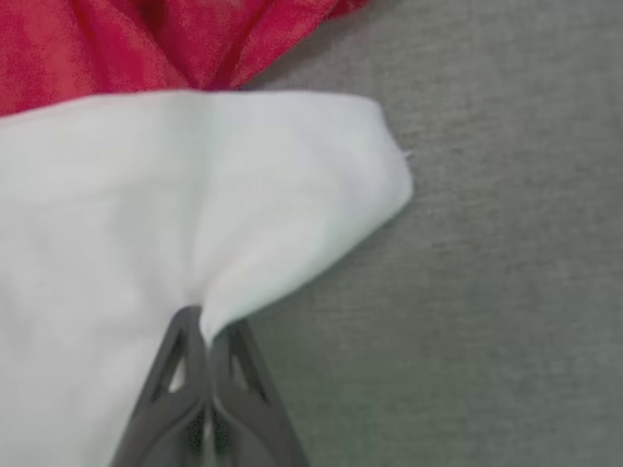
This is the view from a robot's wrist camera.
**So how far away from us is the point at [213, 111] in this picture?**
13.7 cm

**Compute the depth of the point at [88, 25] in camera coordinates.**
14.3 cm

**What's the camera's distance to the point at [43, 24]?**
14.1 cm

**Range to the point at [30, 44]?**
14.3 cm

